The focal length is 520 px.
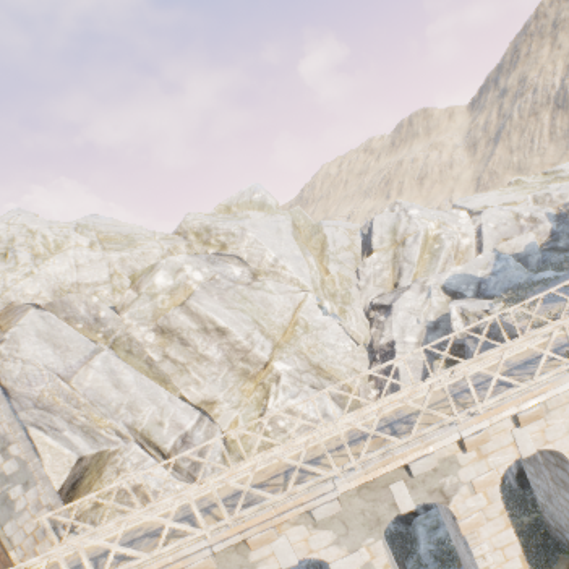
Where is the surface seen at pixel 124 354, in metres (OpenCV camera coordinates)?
(-7.61, 3.59, 26.38)

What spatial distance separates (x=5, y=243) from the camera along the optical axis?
2849 cm

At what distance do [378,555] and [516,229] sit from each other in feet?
91.1

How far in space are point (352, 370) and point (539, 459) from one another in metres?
15.8

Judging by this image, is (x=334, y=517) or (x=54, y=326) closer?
(x=334, y=517)

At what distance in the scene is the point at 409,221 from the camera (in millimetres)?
33676

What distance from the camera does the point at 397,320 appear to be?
28.7 m

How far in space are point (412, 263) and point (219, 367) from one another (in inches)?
514

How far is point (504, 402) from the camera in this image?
427 inches

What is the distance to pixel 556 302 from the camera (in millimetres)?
19240

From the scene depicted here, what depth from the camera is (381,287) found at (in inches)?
1254

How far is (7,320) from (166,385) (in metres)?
7.17

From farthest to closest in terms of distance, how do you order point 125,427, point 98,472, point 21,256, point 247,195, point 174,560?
point 247,195, point 21,256, point 125,427, point 98,472, point 174,560

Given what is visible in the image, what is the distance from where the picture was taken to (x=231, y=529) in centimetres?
1091

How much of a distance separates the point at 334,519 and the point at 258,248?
2282cm

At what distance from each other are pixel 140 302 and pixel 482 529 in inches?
855

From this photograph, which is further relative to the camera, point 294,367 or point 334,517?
point 294,367

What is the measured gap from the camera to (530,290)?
78.1 feet

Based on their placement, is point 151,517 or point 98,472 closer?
point 151,517

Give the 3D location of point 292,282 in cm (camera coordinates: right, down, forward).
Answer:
(68, 8, 3115)

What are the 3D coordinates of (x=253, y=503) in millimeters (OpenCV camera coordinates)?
(-699, 5286, 12061)

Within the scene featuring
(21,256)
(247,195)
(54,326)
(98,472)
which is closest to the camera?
(98,472)

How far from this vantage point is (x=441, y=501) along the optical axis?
36.2ft
